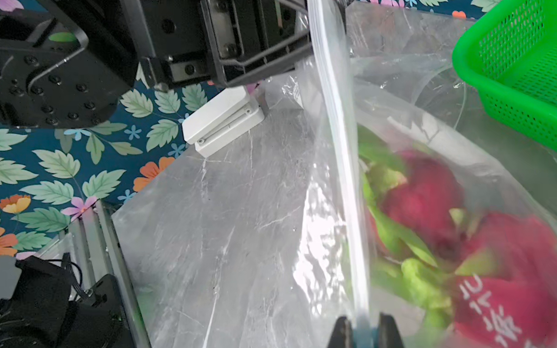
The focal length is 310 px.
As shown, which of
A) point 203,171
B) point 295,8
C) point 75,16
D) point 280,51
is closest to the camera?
point 295,8

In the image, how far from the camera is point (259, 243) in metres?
0.474

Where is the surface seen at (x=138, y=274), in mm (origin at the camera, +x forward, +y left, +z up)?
(572, 212, -148)

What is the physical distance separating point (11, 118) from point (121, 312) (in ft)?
1.165

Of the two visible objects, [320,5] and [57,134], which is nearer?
[320,5]

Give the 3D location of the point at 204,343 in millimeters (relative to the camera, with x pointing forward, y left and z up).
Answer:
(432, 85, -198)

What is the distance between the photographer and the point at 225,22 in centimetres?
17.3

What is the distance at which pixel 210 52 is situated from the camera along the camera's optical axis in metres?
0.184

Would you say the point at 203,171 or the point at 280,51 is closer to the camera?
the point at 280,51

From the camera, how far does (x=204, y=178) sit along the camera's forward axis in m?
0.632

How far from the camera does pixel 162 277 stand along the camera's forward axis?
540mm

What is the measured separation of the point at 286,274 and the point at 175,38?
316mm

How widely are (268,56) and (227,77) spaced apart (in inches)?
1.12

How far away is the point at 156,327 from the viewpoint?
0.488 m

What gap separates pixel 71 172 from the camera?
728 millimetres

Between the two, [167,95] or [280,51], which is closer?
[280,51]

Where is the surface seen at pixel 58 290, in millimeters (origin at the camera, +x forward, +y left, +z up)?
(456, 252, -129)

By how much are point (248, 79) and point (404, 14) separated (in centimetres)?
59.3

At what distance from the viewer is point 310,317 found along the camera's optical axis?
14.44 inches

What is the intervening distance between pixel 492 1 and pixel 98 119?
23.99 inches

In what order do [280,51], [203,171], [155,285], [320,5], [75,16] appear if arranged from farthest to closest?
[203,171] > [155,285] > [75,16] > [280,51] > [320,5]

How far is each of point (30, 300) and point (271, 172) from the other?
1.022 ft

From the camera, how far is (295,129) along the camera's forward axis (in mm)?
579
